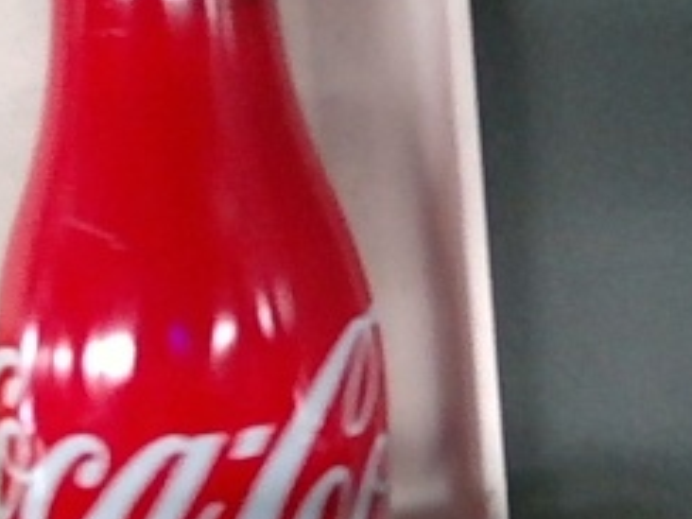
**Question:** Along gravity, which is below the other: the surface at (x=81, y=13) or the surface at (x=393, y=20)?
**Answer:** surface at (x=393, y=20)

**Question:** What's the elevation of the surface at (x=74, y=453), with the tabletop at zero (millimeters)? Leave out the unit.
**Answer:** 54

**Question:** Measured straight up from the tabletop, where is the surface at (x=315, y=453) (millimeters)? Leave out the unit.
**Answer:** 51

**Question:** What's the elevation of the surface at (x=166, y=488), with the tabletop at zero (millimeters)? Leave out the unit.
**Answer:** 56

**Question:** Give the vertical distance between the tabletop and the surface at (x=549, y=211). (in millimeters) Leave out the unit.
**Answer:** 0

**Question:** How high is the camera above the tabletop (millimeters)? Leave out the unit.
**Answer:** 170

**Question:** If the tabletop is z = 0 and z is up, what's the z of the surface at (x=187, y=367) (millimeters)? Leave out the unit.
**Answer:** 54

